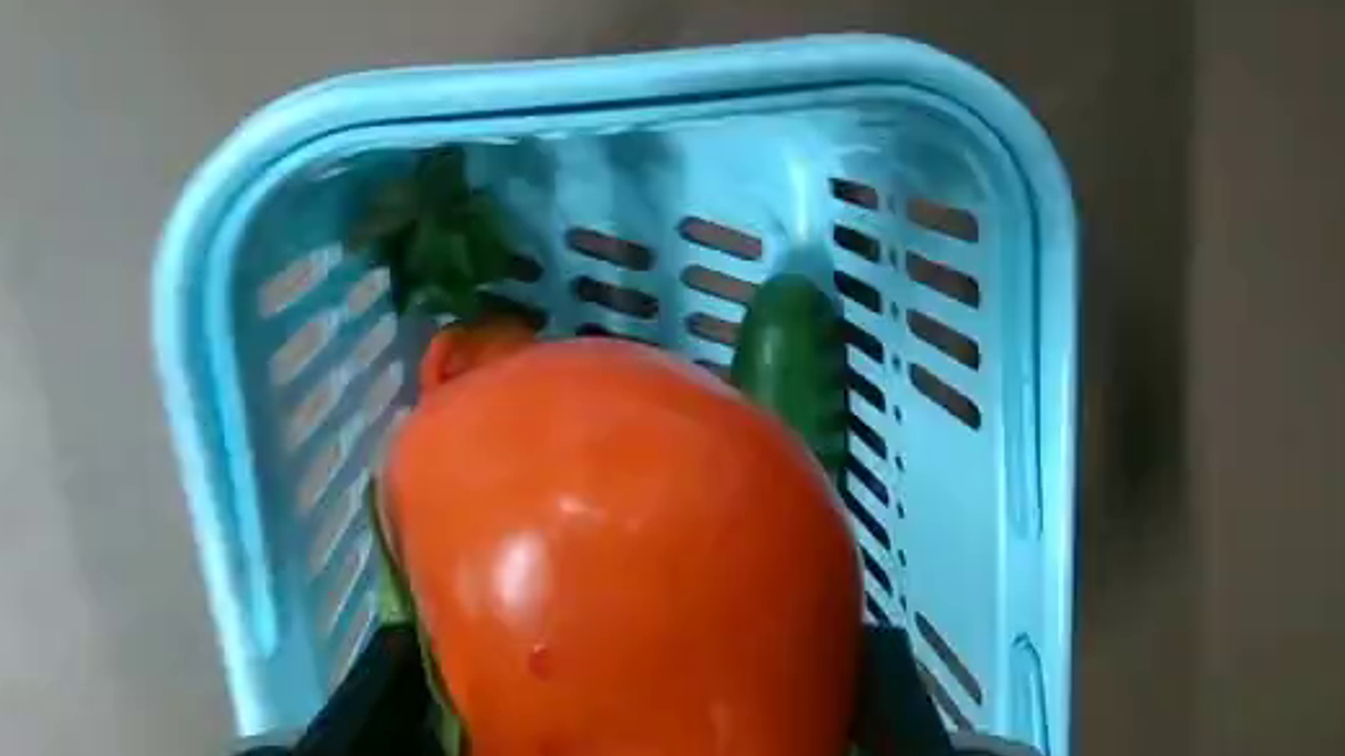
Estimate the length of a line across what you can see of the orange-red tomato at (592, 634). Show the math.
True size ≈ 5.9 cm
Opposite edges: (434, 662), (858, 588)
Size in pixels = √((858 - 434)² + (662 - 588)²) = 430 px
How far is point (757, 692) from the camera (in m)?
0.13
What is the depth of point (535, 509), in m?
0.13
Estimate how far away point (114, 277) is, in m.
0.34
